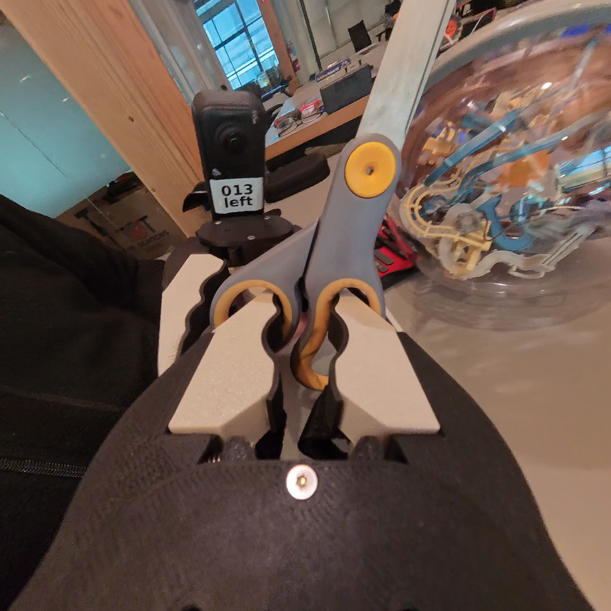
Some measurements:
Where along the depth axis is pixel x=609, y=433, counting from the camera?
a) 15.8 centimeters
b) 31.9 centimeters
a

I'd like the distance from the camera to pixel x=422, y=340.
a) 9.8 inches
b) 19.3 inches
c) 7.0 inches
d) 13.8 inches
a

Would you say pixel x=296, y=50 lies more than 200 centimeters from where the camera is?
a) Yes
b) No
a

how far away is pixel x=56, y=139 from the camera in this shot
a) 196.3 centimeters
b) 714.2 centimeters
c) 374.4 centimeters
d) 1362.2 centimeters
a

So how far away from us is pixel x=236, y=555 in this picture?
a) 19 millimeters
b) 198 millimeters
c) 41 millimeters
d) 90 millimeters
c

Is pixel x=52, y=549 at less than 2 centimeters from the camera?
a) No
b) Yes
a

